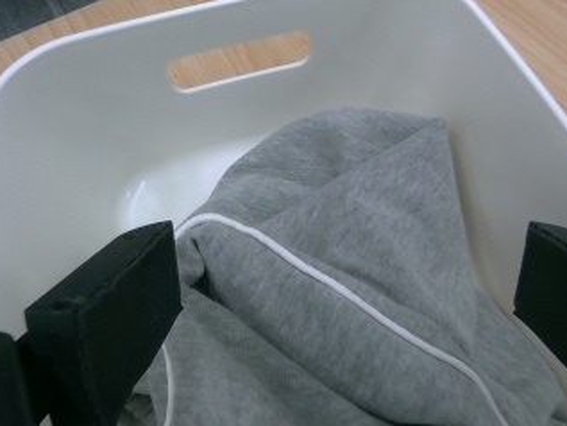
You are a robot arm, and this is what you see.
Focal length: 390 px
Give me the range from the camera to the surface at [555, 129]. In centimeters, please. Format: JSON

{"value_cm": 13.4}

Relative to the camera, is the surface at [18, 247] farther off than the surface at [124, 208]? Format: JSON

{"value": false}

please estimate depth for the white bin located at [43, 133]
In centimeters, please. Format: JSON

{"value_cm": 17.3}

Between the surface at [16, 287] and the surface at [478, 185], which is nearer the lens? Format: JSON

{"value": "surface at [16, 287]"}

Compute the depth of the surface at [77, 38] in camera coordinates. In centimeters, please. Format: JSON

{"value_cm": 16.2}

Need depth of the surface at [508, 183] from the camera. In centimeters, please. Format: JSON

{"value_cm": 16.1}

